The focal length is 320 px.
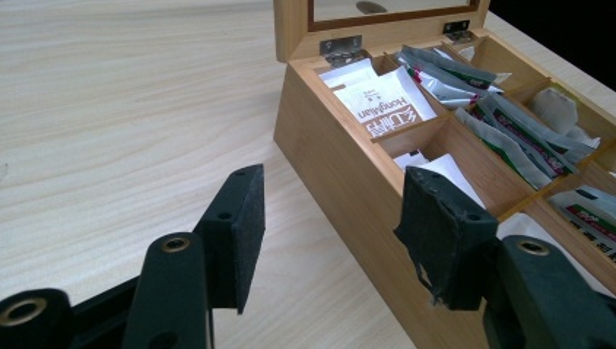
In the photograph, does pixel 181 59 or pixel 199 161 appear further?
pixel 181 59

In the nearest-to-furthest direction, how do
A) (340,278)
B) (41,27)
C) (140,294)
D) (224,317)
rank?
1. (140,294)
2. (224,317)
3. (340,278)
4. (41,27)

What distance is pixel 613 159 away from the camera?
0.249m

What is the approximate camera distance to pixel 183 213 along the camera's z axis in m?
0.207

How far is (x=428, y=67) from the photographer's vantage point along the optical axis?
233 mm

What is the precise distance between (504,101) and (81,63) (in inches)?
13.09

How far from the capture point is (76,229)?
0.187 metres

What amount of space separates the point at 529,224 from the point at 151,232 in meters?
0.226

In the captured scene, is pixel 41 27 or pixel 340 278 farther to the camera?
pixel 41 27

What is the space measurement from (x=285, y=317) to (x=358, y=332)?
4.4cm

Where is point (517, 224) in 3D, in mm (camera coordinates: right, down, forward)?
(122, 29, 183)

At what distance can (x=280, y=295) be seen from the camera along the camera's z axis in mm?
188

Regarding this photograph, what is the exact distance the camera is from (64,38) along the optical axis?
11.34 inches

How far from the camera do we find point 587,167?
21.0 centimetres

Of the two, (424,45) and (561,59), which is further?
(561,59)

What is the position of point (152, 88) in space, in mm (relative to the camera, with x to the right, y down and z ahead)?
(-134, -74, 271)

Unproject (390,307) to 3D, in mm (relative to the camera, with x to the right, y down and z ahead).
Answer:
(51, 82, 195)

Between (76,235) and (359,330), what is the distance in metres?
0.176

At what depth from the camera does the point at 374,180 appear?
0.171 metres

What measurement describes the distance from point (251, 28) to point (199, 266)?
0.355m

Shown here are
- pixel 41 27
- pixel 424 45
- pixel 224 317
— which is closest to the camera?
pixel 224 317

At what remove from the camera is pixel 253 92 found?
294mm

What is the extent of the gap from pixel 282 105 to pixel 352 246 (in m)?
0.111
